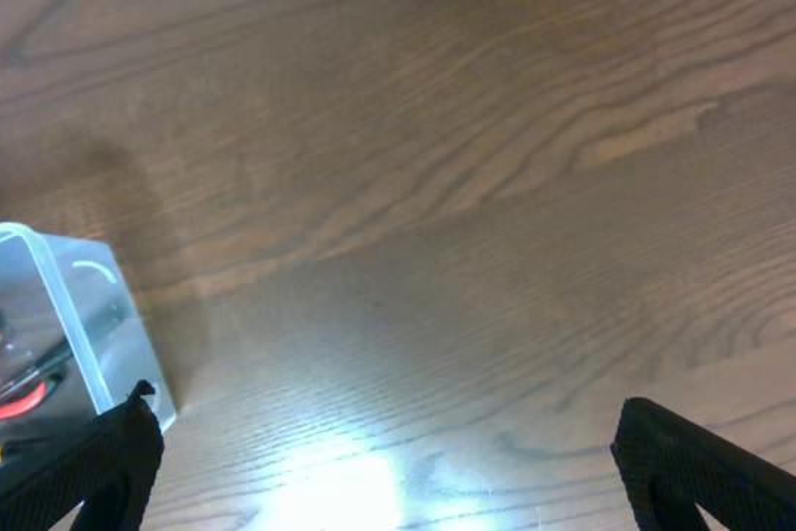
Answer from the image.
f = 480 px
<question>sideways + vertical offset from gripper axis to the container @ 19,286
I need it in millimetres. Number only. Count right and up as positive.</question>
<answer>[-308, -113]</answer>
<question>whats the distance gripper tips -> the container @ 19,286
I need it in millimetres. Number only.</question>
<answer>432</answer>
